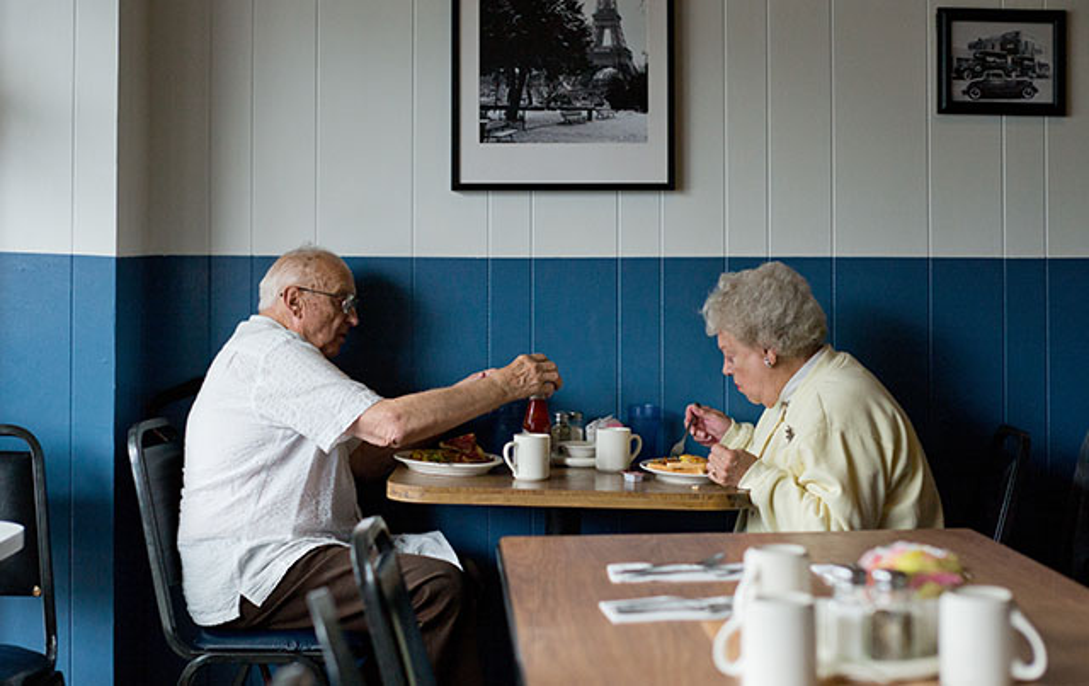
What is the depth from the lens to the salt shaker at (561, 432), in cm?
302.5
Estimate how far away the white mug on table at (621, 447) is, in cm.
280.9
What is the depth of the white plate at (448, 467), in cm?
273.4
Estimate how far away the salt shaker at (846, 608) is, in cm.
124.6
